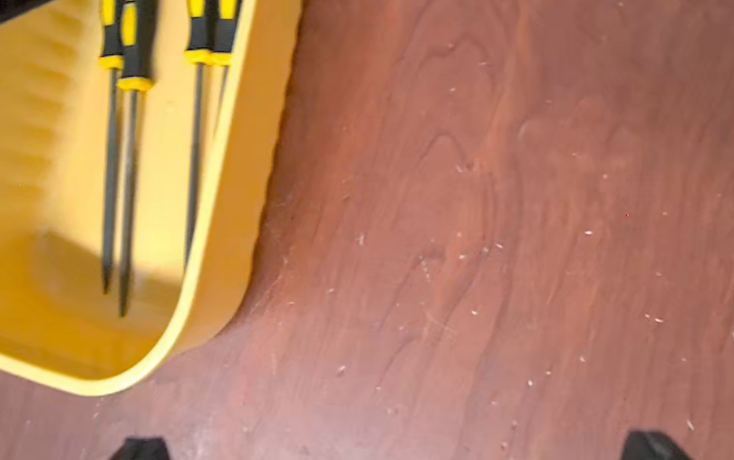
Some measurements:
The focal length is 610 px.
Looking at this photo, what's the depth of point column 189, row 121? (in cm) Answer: 32.7 cm
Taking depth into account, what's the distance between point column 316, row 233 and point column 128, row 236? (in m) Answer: 0.108 m
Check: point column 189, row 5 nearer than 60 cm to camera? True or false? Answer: True
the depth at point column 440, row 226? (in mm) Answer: 278 mm
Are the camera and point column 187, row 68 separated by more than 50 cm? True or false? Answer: False
